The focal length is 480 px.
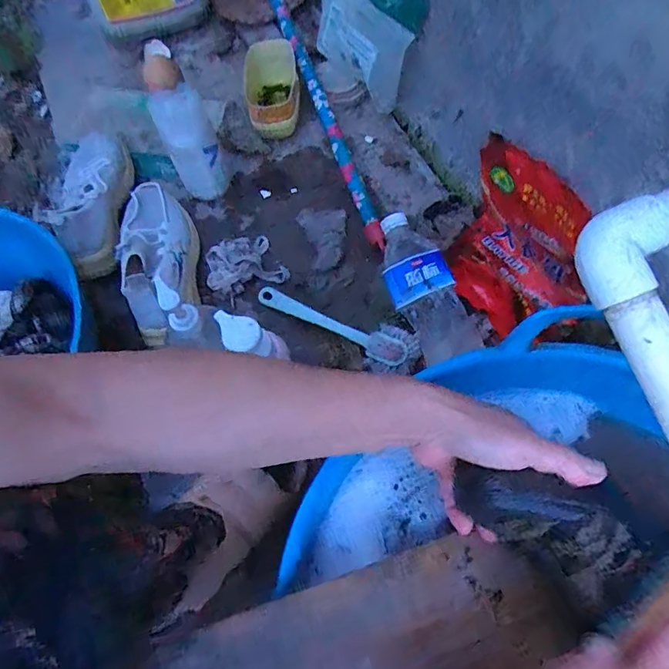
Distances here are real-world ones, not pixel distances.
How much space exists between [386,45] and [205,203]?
13.46 inches

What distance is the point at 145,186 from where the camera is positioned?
654mm

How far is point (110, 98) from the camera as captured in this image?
2.501 ft

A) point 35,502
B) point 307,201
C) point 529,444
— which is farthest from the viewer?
point 307,201

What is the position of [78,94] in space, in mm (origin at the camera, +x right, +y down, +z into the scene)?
(-426, -399, 799)

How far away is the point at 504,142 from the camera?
1.790 feet

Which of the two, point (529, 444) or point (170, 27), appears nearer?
point (529, 444)

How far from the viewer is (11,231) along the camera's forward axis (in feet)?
1.901

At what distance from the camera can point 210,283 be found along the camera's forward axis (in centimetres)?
62.6

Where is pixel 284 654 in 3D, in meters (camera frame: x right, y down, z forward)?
(-0.030, 0.190, 0.286)

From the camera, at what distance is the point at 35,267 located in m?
0.605

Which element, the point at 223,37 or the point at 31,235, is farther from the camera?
the point at 223,37

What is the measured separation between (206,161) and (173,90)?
4.05 inches

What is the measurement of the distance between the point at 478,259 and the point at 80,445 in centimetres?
46.8

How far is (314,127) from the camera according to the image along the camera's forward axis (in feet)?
2.357

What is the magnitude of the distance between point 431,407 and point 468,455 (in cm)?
3.9

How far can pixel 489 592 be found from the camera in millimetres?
345

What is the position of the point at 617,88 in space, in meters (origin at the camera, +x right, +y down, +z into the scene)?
(0.239, -0.208, 0.406)

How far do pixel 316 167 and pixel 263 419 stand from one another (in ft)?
1.692

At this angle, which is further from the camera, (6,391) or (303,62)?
(303,62)

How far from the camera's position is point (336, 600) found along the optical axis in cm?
31.2

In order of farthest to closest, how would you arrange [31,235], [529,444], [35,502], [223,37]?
[223,37] → [31,235] → [529,444] → [35,502]

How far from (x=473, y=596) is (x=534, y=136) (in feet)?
1.449
